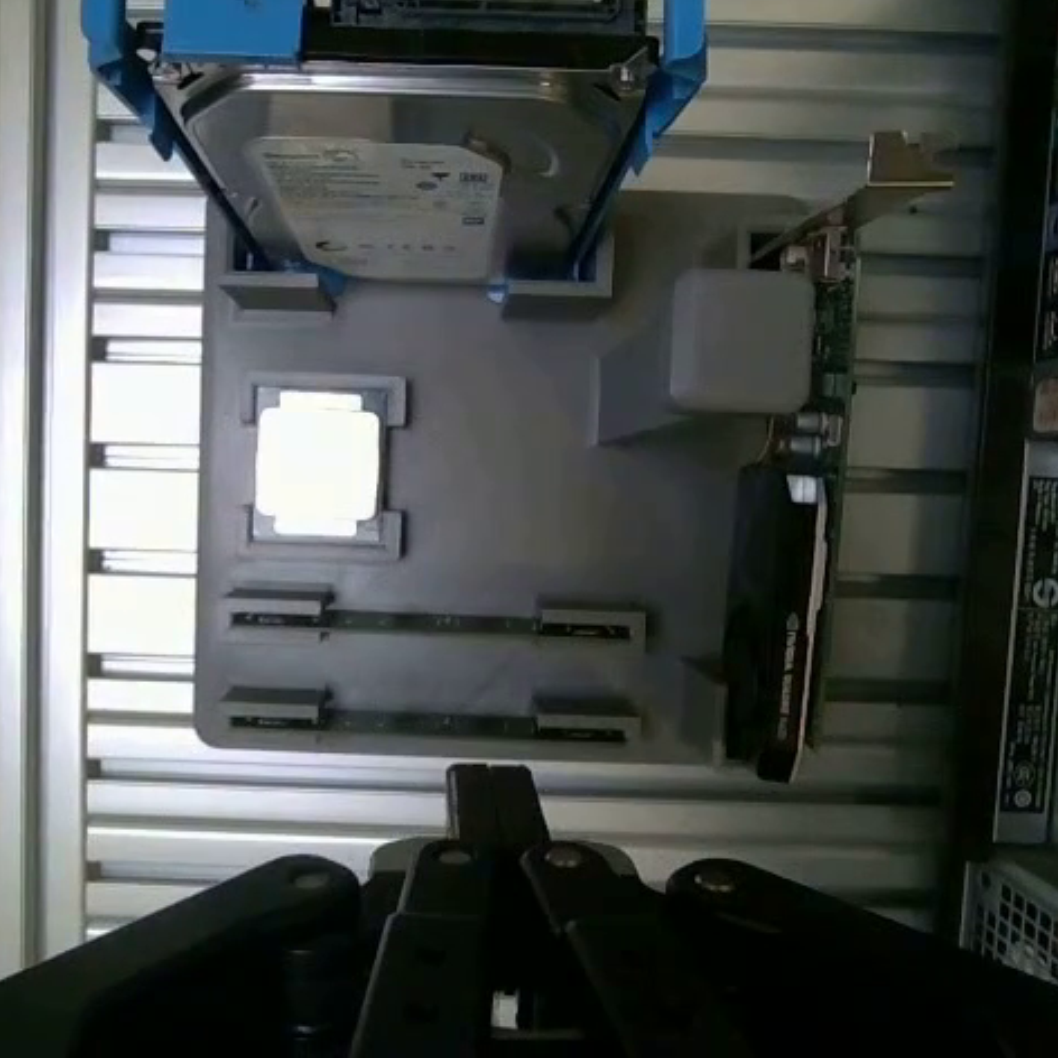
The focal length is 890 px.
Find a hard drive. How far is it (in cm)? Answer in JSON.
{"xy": [451, 140], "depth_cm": 19.2}
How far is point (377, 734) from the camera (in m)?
0.320
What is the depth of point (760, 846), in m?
0.330
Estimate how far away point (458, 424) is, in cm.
31.7
